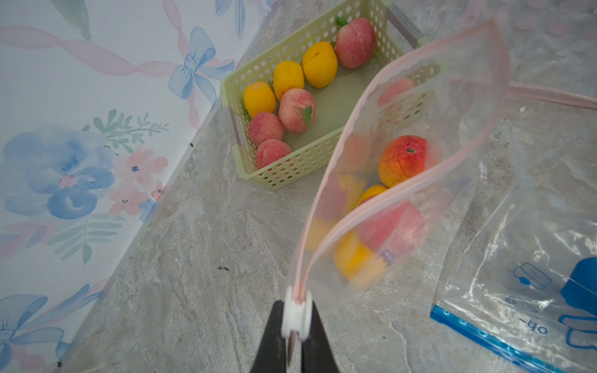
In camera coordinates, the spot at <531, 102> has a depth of twenty-eight centimetres.
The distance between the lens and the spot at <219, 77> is fifty-one centimetres.
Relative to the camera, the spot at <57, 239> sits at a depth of thirty-six centimetres.
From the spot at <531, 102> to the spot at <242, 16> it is fifty-seven centimetres.
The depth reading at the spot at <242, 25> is fifty-one centimetres.
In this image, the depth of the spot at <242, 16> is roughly fifty-one centimetres.
